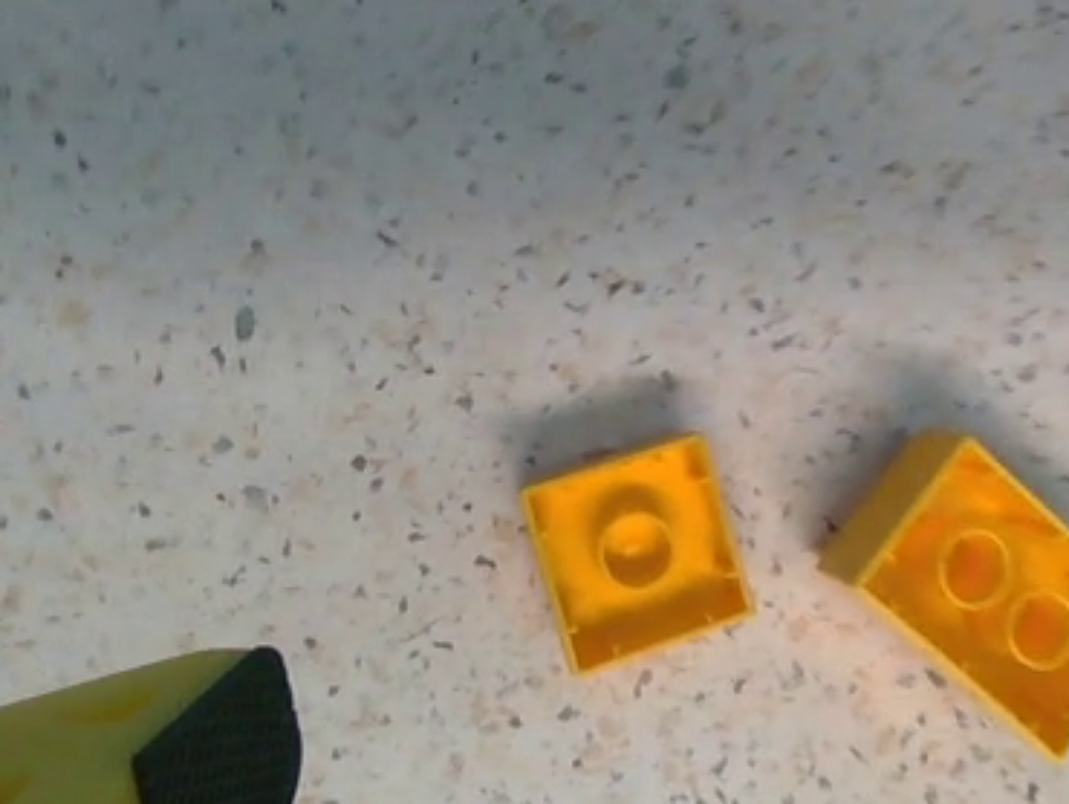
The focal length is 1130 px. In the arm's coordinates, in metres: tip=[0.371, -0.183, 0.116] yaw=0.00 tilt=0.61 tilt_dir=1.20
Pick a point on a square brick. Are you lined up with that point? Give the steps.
Square brick: pixel (637, 550)
Where the gripper would land, going straight down: (549, 560)
Error right in the picture ≈ 0.014 m
Error up in the picture ≈ 0.001 m
Picture right, in the arm's axes = (cos(yaw), sin(yaw)) = (cos(0.00), sin(0.00)) = (1.000, 0.000)
Picture up, in the arm's axes = (-sin(yaw), cos(yaw)) = (0.000, 1.000)
Move = error right · picture right + error up · picture up = 0.014 · (1.000, 0.000) + 0.001 · (0.000, 1.000) = (0.014, 0.001) m
Goal = tip + move = (0.371, -0.183) + (0.014, 0.001) = (0.385, -0.182) m
Distance to move = √(0.014² + 0.001²) = 0.014 m
Lined up (within 0.02 m)? 0.014 < 0.02, so yes
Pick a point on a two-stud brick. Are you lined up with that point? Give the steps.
Two-stud brick: pixel (995, 588)
Where the gripper would land, going straight down: (549, 560)
Error right in the picture ≈ 0.071 m
Error up in the picture ≈ -0.005 m
Picture right, in the arm's axes = (cos(yaw), sin(yaw)) = (cos(0.00), sin(0.00)) = (1.000, 0.000)
Picture up, in the arm's axes = (-sin(yaw), cos(yaw)) = (0.000, 1.000)
Move = error right · picture right + error up · picture up = 0.071 · (1.000, 0.000) + (-0.005) · (0.000, 1.000) = (0.071, -0.005) m
Goal = tip + move = (0.371, -0.183) + (0.071, -0.005) = (0.442, -0.188) m
Distance to move = √(0.071² + (-0.005)²) = 0.071 m
Lined up (within 0.02 m)? 0.071 ≥ 0.02, so no
